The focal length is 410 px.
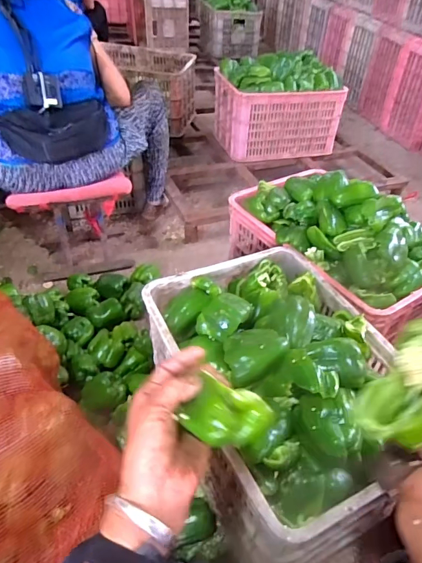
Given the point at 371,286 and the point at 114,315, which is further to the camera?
the point at 114,315

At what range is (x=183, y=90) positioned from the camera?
2.031 meters

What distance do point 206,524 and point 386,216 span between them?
753mm

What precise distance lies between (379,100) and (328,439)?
2.238m

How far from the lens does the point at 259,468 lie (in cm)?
53.0

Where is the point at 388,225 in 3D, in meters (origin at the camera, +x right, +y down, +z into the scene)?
(0.389, -0.123, 0.881)

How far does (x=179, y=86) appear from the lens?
201.6 cm

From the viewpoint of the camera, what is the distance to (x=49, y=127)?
1269 mm

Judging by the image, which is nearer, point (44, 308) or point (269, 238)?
point (269, 238)

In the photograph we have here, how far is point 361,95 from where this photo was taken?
2399 millimetres

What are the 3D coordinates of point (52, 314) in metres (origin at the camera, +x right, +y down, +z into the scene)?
(-0.446, 0.096, 1.211)

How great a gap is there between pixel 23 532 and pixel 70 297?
30.11 inches

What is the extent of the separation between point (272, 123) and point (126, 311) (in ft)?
3.328

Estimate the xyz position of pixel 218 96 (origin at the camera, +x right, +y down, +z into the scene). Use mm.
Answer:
(38, -801, 1854)

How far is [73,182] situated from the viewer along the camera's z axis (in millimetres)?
1411

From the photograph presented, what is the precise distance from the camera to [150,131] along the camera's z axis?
5.304 feet

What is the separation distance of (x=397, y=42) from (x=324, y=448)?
7.333 feet

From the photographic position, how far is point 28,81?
1137 mm

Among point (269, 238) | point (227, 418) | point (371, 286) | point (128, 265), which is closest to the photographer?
point (227, 418)

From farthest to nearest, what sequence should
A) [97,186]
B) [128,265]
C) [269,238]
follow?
[128,265] > [97,186] > [269,238]

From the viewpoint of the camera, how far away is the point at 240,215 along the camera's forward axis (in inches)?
41.15

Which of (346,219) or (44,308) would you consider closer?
(346,219)

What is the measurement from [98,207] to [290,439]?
1.223 m
